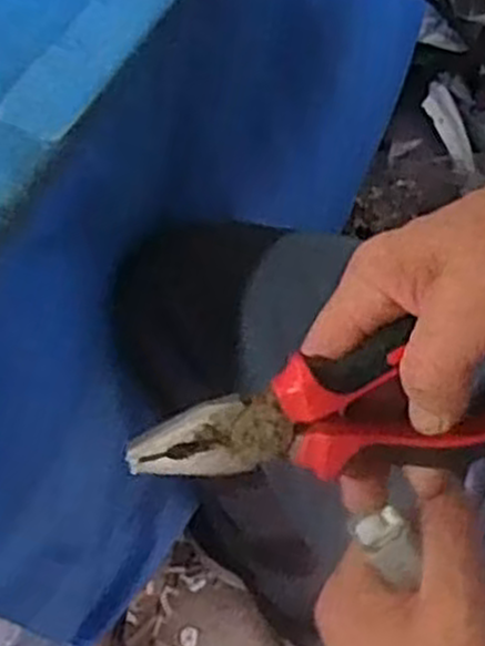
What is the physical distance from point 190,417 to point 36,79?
0.231 meters

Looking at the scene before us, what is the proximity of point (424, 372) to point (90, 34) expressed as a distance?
0.921ft

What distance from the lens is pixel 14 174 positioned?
1.402ft

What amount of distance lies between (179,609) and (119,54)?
65.5 centimetres

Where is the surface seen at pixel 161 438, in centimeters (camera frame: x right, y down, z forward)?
(-2.7, 4.0, 30.9)

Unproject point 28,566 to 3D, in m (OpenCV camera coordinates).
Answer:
(-0.145, 0.166, 0.623)

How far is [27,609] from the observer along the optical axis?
644 mm

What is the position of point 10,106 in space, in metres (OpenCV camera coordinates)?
(-0.114, -0.108, 0.448)

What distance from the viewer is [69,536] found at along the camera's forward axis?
65.7cm

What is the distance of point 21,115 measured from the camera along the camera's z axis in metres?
0.445

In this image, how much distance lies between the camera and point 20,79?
45.6cm

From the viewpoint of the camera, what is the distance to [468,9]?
982 millimetres

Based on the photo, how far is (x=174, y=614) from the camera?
94.4 cm

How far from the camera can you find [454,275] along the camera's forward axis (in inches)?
11.07

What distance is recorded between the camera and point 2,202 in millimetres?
420

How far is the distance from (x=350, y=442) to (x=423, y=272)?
2.64 inches
